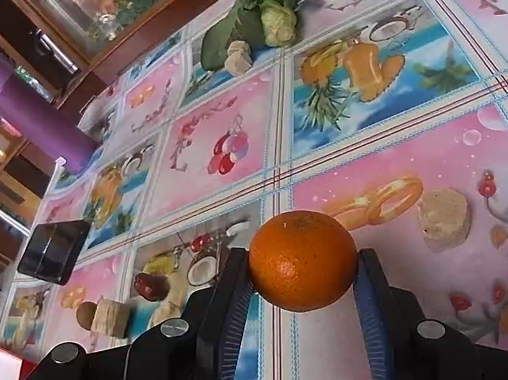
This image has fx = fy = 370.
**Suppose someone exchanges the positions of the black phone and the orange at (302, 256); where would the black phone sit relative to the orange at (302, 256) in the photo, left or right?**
right

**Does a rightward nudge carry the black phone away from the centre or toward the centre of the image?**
toward the centre

